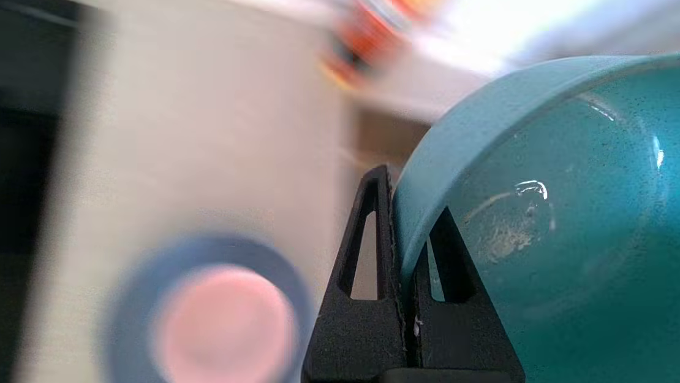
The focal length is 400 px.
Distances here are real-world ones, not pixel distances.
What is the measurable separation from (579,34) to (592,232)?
0.471 meters

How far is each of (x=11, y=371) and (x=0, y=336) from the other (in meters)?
0.031

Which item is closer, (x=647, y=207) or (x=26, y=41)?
(x=647, y=207)

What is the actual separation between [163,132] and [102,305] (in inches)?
7.01

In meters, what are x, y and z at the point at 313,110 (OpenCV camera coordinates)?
(-0.031, -0.098, 0.491)

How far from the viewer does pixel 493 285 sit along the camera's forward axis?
14.7 centimetres

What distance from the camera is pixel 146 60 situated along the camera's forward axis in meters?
0.436

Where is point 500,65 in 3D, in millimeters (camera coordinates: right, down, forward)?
(228, -177, 560)

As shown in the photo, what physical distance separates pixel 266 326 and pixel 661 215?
0.350 meters

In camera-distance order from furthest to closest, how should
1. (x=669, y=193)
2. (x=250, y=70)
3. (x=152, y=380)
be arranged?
(x=250, y=70) → (x=152, y=380) → (x=669, y=193)

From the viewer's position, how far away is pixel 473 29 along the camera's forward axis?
1.673 feet

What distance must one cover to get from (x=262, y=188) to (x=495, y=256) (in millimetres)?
338

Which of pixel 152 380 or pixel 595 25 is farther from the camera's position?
pixel 595 25

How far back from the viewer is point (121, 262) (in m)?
0.392

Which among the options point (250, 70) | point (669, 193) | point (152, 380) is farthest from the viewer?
point (250, 70)

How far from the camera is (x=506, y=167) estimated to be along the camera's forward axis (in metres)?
0.138

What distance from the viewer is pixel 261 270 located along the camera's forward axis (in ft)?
1.388

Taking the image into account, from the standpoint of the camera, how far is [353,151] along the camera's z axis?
50.4 cm

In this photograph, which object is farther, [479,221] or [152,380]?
[152,380]

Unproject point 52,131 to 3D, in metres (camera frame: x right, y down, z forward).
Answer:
(-0.276, -0.058, 0.395)

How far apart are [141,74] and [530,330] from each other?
1.432ft

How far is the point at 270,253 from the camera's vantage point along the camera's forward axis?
43.0 cm

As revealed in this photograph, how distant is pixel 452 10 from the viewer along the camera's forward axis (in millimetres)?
484
